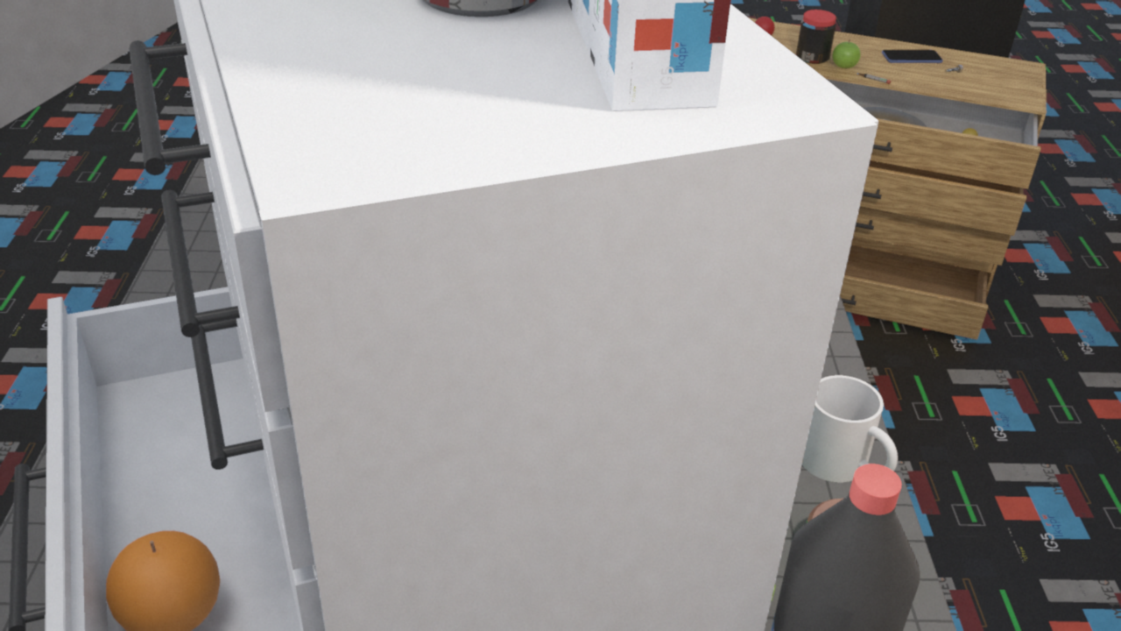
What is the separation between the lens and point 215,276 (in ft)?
4.61

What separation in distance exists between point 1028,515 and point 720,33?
2111mm

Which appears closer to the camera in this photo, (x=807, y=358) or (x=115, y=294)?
(x=807, y=358)

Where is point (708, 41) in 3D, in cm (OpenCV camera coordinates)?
(7.0, -13.0, 52.3)

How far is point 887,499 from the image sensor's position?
2.296 feet

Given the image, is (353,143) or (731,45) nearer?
(353,143)

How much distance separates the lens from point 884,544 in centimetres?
71.5

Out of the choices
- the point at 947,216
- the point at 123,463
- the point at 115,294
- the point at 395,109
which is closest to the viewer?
the point at 395,109

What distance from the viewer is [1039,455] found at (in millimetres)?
2489

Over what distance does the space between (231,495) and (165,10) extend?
12.346 ft

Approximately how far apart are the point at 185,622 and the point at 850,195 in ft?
1.82

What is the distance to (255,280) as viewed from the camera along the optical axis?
1.569 feet

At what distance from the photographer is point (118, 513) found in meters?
0.92

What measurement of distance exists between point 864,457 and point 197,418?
0.66m

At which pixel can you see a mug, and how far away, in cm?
(842, 437), 110.7 cm

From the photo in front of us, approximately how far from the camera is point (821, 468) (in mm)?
1139

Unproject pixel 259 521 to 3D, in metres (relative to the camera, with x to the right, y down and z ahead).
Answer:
(-0.250, 0.170, 0.914)

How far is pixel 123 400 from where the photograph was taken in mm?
1028
